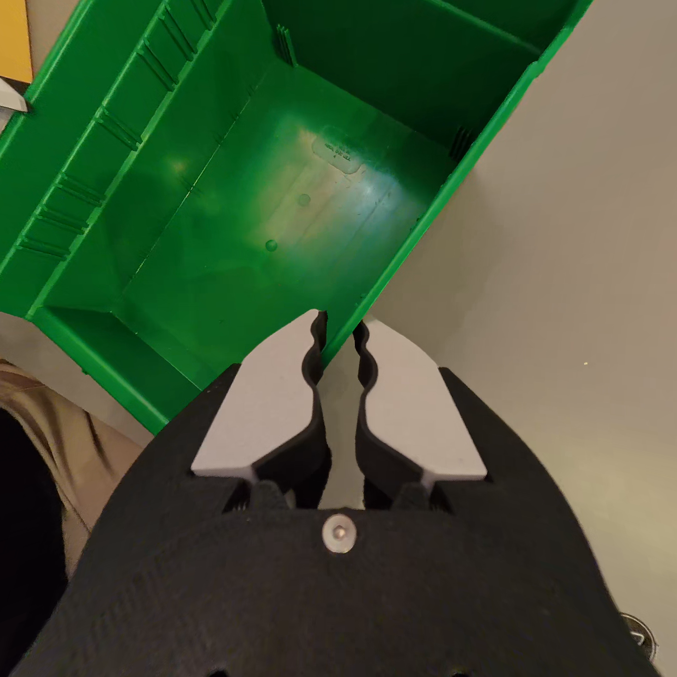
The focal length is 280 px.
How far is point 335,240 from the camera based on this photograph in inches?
8.28

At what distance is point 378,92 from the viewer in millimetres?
192

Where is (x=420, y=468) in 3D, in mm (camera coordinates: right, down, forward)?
(19, 29, 64)

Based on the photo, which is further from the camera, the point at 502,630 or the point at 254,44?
the point at 254,44

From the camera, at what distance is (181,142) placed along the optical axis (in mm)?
204

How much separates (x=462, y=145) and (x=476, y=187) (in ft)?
0.11

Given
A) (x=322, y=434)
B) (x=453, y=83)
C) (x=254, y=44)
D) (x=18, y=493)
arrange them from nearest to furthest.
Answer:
(x=322, y=434)
(x=453, y=83)
(x=254, y=44)
(x=18, y=493)

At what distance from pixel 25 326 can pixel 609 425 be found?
19.26 inches

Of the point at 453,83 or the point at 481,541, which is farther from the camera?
the point at 453,83

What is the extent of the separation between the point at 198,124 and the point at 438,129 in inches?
6.69

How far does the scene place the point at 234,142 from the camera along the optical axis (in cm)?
22.4

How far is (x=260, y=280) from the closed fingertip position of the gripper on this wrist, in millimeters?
103

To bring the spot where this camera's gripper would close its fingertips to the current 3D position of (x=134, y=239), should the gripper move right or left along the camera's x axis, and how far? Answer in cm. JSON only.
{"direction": "left", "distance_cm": 15.8}

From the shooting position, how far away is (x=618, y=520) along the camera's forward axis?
18.3 cm

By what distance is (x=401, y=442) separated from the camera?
0.07 metres

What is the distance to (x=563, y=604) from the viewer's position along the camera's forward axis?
0.138 feet

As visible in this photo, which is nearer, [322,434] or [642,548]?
[322,434]

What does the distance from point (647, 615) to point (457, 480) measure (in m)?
0.25

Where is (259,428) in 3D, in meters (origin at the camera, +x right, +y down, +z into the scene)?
(-0.020, 0.023, 0.072)

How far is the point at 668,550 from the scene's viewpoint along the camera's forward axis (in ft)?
0.58

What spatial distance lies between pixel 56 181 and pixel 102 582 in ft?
0.72

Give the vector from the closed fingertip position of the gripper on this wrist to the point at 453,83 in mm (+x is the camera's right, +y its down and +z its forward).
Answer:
(63, -132, 14)

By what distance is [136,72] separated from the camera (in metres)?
0.17

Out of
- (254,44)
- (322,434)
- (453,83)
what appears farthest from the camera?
(254,44)

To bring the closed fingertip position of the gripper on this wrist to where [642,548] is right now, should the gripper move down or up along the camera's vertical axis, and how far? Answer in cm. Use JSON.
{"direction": "down", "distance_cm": 14.3}

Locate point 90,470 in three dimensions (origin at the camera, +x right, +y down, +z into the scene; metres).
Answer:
(-0.257, 0.137, 0.295)

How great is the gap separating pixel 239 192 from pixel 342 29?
0.12 meters
